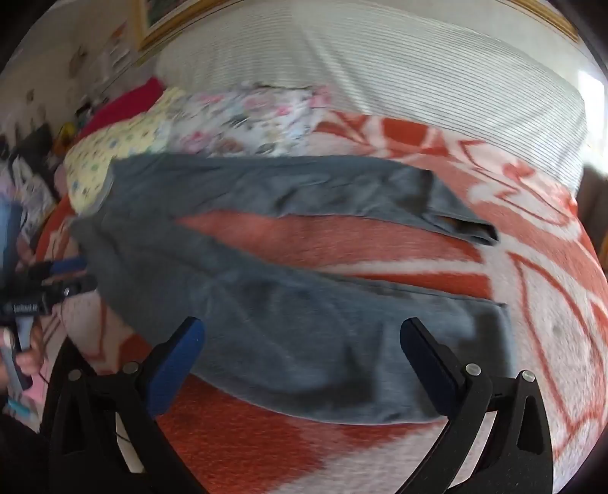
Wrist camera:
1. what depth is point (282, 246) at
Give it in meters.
0.251 meters
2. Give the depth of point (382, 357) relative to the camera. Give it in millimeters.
159 millimeters
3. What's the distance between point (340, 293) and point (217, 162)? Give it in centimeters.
27.8 centimeters
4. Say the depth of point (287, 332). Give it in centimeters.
18.1 centimeters
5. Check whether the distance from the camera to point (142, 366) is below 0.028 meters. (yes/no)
no
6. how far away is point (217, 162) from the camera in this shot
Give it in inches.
13.2 inches
